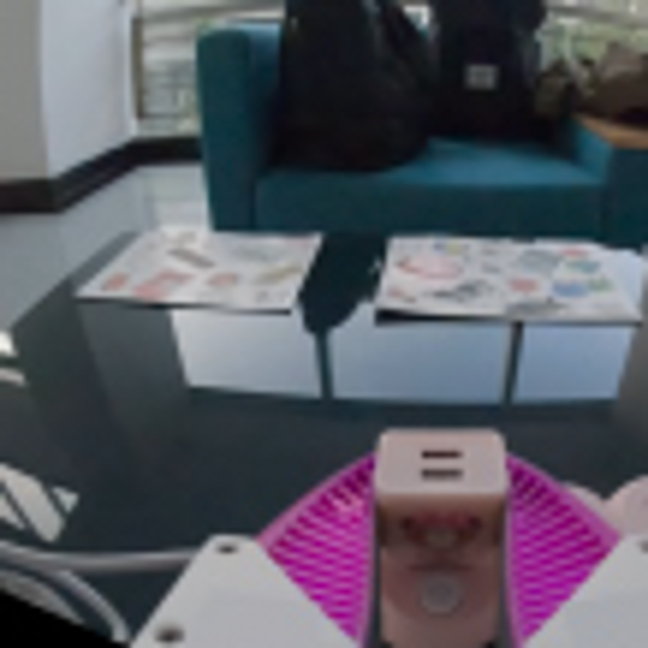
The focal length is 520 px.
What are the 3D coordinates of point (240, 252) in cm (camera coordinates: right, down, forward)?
(-8.3, -6.7, 50.2)

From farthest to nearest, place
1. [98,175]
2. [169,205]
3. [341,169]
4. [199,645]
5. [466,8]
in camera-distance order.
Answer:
1. [98,175]
2. [169,205]
3. [466,8]
4. [341,169]
5. [199,645]

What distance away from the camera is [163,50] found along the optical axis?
276.1 cm

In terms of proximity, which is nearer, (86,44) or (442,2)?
(442,2)

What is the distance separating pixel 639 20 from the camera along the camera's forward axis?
209.7 cm

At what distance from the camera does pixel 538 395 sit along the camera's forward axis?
0.959 feet

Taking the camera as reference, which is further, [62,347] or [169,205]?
[169,205]

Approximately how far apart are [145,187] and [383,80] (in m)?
2.042

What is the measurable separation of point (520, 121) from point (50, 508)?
1.168 m

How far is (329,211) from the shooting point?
843mm

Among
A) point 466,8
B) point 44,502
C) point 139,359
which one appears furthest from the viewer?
point 466,8

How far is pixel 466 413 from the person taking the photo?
0.287 metres

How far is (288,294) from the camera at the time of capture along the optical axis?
1.394 ft

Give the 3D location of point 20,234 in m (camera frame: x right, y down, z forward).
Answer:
(-1.428, -0.342, 2.068)

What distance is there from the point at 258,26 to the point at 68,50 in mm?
2045

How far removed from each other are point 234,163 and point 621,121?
716mm

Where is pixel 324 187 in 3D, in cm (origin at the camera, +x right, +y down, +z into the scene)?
(-0.4, -22.0, 82.9)

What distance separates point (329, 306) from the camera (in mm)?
406

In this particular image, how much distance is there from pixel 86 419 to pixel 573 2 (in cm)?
293.9

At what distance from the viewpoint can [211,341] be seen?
37.0 cm

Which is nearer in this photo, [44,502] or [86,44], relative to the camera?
[44,502]

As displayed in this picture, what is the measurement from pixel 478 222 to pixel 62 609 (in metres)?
0.786

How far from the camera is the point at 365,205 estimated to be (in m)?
0.823
